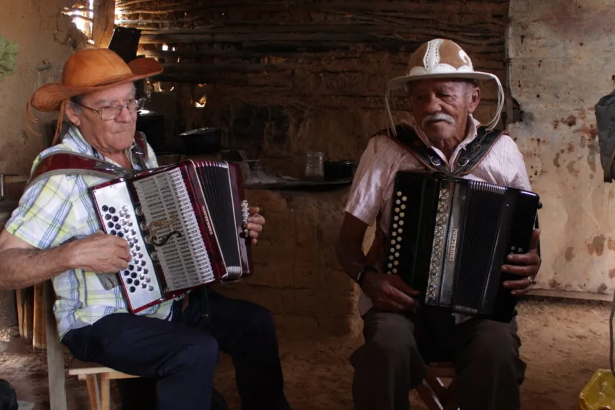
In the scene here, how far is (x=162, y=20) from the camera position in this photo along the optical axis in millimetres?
5470

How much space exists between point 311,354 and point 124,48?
305cm

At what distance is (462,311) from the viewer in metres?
2.27

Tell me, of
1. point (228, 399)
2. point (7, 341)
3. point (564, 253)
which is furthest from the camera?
point (564, 253)

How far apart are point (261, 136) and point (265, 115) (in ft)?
0.60

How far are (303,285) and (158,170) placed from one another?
2.15m

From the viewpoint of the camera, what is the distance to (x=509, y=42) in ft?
15.8

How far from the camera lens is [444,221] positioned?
2236 millimetres

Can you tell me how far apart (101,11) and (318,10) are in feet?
6.12

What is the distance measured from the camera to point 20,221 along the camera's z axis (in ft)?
7.23

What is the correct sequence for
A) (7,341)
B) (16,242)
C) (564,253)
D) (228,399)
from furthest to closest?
(564,253), (7,341), (228,399), (16,242)

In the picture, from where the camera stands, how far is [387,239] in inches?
95.0

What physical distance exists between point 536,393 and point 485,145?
5.59 ft

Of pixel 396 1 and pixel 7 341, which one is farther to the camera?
pixel 396 1

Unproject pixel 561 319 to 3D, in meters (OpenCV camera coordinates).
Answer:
(1.98, 0.89, 4.63)

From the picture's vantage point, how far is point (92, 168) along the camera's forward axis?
7.56 feet

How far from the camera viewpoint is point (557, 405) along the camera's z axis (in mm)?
3270

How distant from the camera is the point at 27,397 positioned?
132 inches

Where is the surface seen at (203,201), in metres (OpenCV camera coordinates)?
(-0.40, -0.01, 2.30)

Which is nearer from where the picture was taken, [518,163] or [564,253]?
[518,163]

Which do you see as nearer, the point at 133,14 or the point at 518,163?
the point at 518,163

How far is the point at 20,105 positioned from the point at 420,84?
2.96 m

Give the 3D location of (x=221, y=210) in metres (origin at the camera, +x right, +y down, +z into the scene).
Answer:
(-0.34, 0.02, 2.40)
